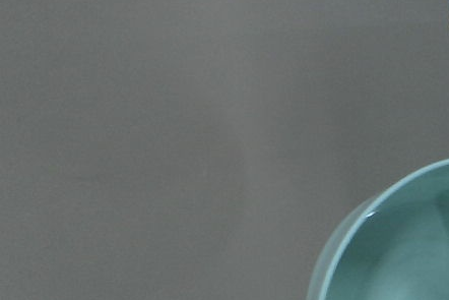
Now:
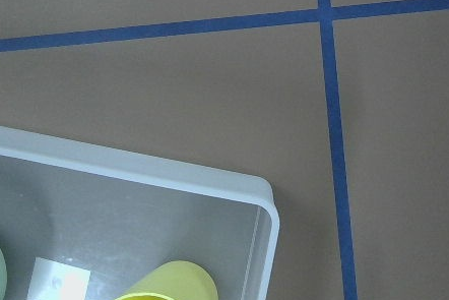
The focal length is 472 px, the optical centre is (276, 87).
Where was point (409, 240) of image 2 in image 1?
out of view
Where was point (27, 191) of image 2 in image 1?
out of view
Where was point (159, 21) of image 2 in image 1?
out of view
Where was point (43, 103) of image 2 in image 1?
out of view
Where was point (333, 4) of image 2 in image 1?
out of view
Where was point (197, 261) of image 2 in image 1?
out of view
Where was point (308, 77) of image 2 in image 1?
out of view
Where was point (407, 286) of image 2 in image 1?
out of view
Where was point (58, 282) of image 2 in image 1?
out of view
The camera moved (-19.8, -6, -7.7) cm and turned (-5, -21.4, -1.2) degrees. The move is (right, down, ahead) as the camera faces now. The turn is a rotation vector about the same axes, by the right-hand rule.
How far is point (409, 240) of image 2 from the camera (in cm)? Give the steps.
Match in image 1: out of view, so can't triangulate
Estimated depth ≈ 35.4 cm
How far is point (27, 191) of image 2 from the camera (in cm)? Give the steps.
Match in image 1: out of view, so can't triangulate
Estimated depth ≈ 36.9 cm
